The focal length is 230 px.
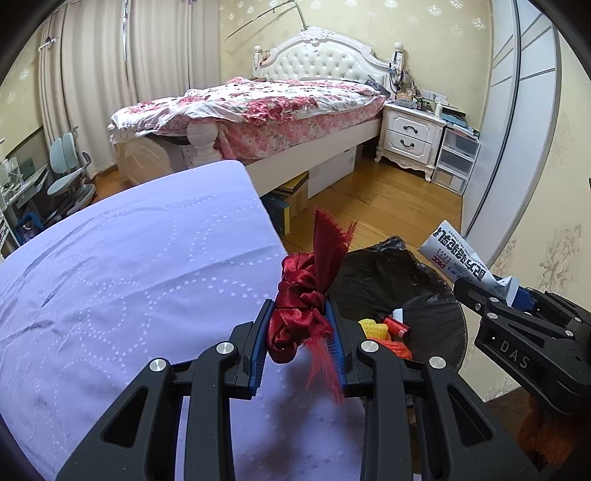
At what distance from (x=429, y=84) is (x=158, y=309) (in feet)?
7.823

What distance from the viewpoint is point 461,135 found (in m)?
1.250

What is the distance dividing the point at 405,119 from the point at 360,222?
1044 mm

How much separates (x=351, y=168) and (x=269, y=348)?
170.9cm

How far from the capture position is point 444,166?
149.7cm

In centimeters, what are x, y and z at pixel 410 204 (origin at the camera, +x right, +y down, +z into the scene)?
(75.1, -29.2, 135.5)

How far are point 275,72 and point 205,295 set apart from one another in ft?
9.666

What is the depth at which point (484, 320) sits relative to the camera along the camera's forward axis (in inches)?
3.22

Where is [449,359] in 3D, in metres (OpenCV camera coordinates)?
(0.221, 0.160, 0.246)

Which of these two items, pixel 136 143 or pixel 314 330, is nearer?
pixel 314 330

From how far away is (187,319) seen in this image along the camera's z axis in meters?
0.153

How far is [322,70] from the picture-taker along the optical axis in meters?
1.832

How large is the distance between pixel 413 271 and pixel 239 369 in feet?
1.237

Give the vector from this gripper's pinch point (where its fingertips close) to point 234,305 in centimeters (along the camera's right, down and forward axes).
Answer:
(-4.7, 0.8, 3.3)

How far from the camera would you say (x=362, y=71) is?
163.2 cm

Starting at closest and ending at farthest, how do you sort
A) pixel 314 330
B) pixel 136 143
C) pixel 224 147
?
1. pixel 314 330
2. pixel 224 147
3. pixel 136 143

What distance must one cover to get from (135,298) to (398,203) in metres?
1.477

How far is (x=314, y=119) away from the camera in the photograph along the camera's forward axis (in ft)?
3.066

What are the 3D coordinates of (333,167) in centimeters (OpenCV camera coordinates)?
(23.1, -52.0, 136.8)

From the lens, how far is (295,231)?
112.6 centimetres

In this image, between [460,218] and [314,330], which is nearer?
[314,330]

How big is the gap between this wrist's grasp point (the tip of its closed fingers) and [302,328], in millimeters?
35

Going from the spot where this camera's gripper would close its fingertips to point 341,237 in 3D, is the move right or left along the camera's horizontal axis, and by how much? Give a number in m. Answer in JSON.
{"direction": "right", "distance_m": 0.021}

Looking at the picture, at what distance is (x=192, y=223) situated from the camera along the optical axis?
237mm

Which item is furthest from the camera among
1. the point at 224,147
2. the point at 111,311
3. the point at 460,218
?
the point at 460,218

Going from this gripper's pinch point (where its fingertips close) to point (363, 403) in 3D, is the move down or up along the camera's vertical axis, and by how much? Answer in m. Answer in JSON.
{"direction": "down", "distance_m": 0.060}

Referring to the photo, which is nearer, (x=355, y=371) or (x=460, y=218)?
(x=355, y=371)
